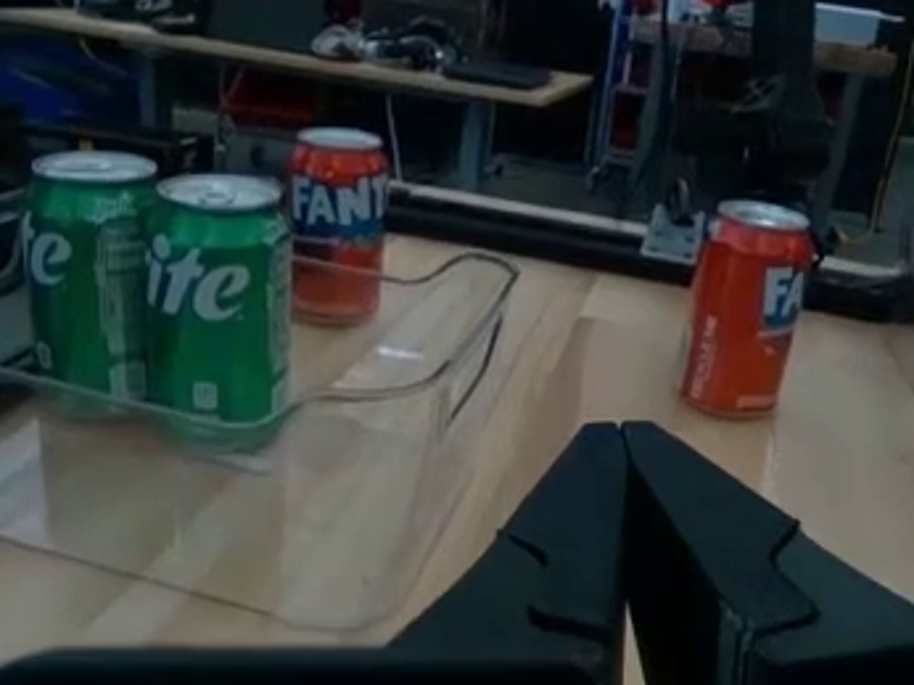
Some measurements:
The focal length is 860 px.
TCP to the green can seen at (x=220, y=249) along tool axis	26.6 centimeters
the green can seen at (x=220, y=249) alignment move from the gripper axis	14.9 centimeters to the left, 4.6 centimeters down
